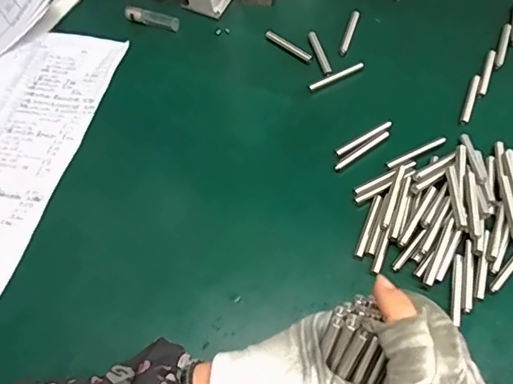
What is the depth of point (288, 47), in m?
0.49
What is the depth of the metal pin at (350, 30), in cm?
49.4
